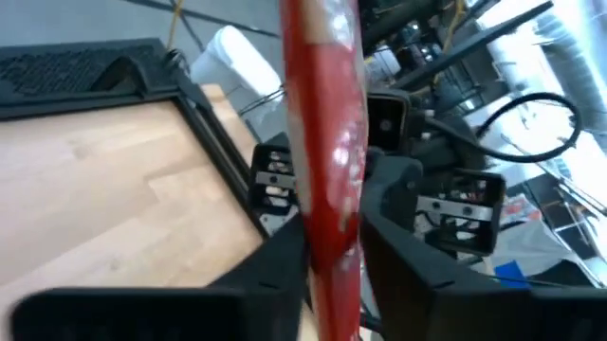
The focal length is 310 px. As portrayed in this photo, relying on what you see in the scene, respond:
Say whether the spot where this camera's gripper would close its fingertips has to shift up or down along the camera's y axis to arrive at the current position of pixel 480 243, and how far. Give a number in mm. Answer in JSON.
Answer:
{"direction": "down", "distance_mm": 31}

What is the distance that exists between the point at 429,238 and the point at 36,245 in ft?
1.223

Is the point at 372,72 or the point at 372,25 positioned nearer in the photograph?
the point at 372,25

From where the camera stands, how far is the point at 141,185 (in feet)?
1.438

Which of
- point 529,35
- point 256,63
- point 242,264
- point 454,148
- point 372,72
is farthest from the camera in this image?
point 529,35

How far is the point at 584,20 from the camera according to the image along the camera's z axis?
2.907 metres

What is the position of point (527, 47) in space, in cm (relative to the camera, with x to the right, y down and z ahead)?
(245.0, -139.1, 335.5)

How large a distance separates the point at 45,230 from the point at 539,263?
450.6cm

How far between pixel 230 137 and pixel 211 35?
2271 millimetres

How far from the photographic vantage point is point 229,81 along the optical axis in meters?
1.394

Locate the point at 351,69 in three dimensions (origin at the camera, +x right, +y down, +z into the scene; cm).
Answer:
(1.3, -2.9, 8.5)

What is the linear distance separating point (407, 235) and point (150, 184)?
17.69 inches

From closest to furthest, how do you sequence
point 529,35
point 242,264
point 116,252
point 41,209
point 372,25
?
point 242,264
point 41,209
point 116,252
point 372,25
point 529,35

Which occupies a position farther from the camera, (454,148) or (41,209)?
(41,209)

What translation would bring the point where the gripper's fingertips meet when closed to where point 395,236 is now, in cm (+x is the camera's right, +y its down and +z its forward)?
(1.3, -0.2, -2.8)

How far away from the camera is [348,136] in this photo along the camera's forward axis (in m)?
0.087

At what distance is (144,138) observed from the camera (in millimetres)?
477

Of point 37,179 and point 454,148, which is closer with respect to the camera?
point 454,148

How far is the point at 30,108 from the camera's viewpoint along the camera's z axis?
35.2 centimetres

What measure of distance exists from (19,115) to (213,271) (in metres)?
0.311

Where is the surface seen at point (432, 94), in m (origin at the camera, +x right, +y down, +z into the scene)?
(1.357, -0.850, 3.272)

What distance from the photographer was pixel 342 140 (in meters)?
0.086

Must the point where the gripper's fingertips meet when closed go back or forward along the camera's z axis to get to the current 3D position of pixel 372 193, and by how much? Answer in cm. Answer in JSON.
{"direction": "forward", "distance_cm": 5.4}

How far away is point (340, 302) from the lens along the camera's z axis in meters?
0.098

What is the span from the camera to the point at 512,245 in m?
3.640

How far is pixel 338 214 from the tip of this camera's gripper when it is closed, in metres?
0.021

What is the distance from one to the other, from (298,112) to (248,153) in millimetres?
605
